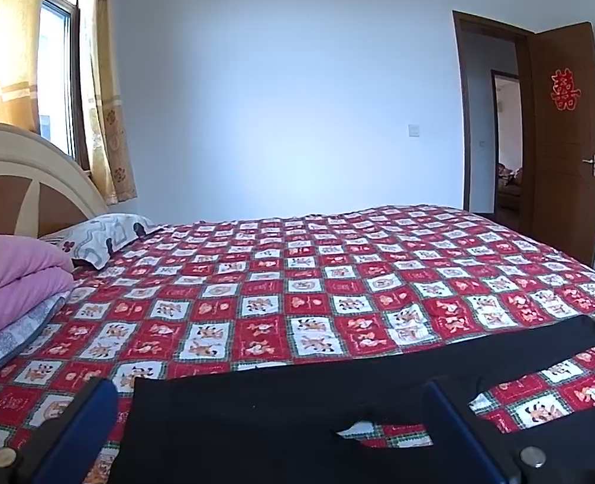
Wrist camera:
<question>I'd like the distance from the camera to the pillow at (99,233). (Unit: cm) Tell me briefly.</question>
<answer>The depth is 102.2 cm.</answer>
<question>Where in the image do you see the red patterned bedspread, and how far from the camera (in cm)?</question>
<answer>(336,286), 78.8 cm</answer>
